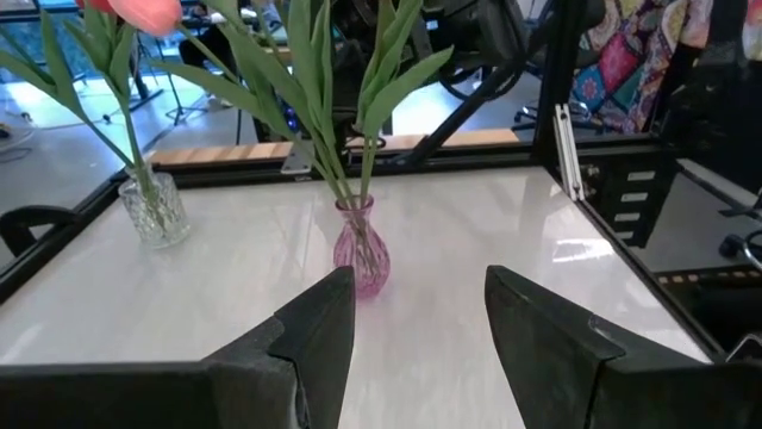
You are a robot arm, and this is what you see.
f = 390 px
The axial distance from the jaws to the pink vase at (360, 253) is 257 millimeters.
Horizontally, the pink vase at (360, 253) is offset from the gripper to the left.
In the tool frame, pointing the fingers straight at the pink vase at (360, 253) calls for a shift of 36 millimeters left and 111 millimeters down.
